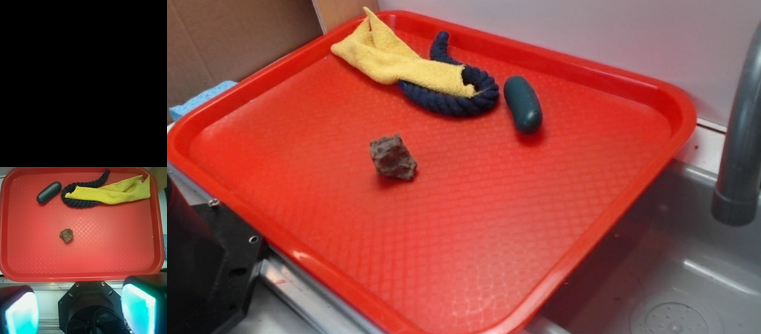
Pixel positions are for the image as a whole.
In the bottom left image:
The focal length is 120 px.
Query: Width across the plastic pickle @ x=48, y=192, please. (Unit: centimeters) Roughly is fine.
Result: 3 cm or so.
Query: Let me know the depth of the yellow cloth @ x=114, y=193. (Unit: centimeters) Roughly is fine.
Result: Around 28 cm.
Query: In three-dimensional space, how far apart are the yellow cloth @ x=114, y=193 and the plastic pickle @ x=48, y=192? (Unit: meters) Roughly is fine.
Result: It comes to 0.16 m.
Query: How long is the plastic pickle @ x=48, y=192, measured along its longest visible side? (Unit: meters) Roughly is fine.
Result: It's 0.07 m long.
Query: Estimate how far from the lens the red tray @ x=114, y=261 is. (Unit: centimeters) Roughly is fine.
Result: It's 29 cm away.
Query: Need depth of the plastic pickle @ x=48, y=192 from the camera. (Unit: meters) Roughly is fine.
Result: Approximately 0.28 m.
